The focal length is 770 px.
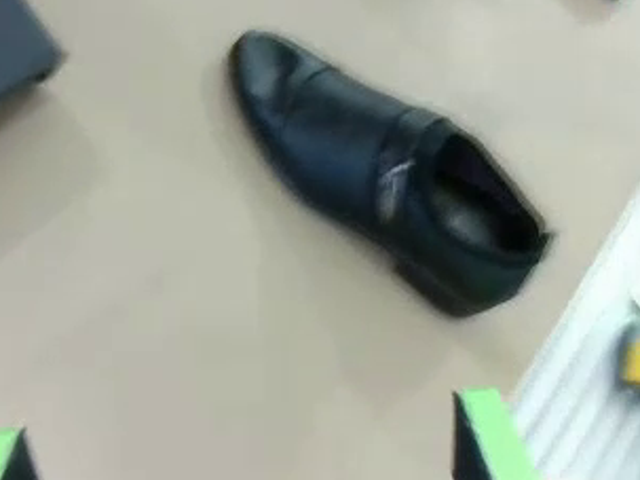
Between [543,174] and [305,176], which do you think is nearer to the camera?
[305,176]

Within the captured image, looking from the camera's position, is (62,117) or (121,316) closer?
(121,316)

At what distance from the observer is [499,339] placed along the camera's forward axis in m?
0.584

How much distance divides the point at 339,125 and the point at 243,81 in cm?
8.0

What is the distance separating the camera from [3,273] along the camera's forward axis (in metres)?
0.448

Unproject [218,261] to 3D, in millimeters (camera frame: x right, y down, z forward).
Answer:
(-68, 14, 512)

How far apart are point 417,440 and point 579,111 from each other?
385 mm

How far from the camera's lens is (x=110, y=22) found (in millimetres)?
549

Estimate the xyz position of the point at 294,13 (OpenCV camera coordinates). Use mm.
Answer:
(-19, -189, 624)

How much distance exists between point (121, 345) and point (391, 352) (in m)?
0.191

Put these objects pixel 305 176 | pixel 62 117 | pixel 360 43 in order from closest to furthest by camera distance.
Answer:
pixel 62 117
pixel 305 176
pixel 360 43

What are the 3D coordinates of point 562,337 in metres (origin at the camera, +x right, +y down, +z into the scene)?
(0.262, 0.104, 0.794)

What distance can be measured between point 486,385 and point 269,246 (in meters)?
0.195

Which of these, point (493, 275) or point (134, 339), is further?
point (493, 275)

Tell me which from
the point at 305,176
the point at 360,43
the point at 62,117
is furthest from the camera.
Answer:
the point at 360,43

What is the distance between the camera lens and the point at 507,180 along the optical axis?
52.8 centimetres

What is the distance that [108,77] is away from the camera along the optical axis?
1.737ft

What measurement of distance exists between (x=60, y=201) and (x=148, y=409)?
0.147 metres

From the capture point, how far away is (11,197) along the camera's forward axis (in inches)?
18.42

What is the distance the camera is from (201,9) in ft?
1.926

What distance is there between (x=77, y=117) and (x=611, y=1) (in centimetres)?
64.0

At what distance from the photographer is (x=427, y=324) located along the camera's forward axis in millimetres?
562

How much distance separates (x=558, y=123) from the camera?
70.7 cm
